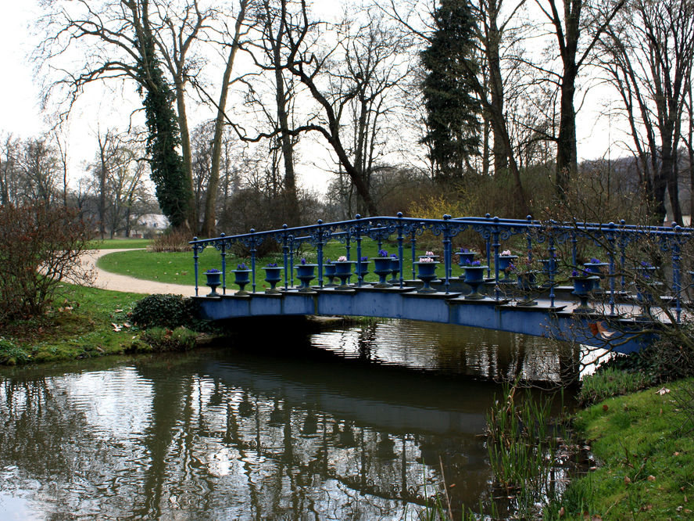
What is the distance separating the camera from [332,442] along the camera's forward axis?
19.7 ft

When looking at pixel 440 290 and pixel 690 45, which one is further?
pixel 690 45

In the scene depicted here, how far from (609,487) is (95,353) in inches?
350

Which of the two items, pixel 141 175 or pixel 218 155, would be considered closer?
pixel 218 155

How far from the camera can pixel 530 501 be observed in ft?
14.1

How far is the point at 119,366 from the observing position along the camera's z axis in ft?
31.5

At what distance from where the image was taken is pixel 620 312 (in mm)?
6938

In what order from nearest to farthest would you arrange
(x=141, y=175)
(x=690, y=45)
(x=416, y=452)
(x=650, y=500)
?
(x=650, y=500)
(x=416, y=452)
(x=690, y=45)
(x=141, y=175)

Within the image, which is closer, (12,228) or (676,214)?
(12,228)

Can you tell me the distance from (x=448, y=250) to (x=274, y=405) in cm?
313

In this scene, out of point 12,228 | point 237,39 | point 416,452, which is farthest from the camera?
point 237,39

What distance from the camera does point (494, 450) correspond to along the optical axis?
558 centimetres

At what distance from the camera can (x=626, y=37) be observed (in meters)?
20.1

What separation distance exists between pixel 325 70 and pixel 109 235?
50.6 meters

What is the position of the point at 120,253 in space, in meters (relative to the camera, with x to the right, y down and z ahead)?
(-10.20, -0.34, 25.72)

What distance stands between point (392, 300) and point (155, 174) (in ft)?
79.2

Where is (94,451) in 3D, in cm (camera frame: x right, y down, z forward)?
(-254, 192, 574)

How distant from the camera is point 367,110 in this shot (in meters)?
31.0

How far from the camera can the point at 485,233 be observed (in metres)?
7.73

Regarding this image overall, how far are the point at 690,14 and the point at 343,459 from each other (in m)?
20.2

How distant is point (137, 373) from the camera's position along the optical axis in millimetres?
9097

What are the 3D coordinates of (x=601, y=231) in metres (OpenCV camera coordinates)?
(2.36, -0.27, 5.30)

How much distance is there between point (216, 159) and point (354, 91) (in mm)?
10152
